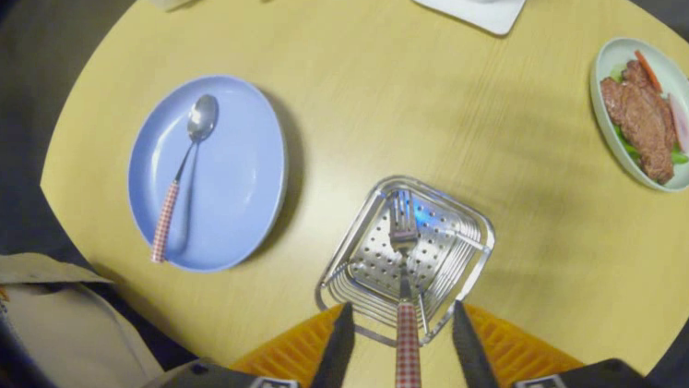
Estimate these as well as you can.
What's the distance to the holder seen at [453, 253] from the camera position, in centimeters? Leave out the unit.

25.1

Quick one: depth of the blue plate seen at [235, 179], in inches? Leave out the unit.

11.7

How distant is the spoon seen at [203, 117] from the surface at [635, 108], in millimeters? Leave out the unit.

462

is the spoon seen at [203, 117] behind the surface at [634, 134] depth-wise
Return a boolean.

true

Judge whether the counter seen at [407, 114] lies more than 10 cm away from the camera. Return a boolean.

true

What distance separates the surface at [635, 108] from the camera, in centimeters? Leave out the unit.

18.8

